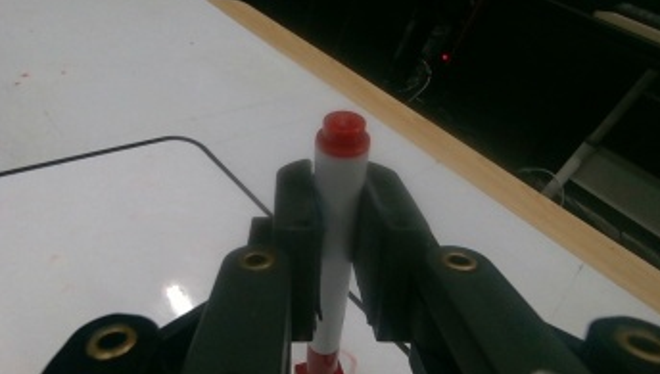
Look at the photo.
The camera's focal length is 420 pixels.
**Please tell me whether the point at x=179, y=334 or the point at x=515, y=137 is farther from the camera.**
the point at x=515, y=137

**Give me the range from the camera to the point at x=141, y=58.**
326 mm

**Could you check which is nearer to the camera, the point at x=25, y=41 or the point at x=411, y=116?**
the point at x=25, y=41

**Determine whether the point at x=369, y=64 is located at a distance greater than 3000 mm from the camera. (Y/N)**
N

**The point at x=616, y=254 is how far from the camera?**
353 mm

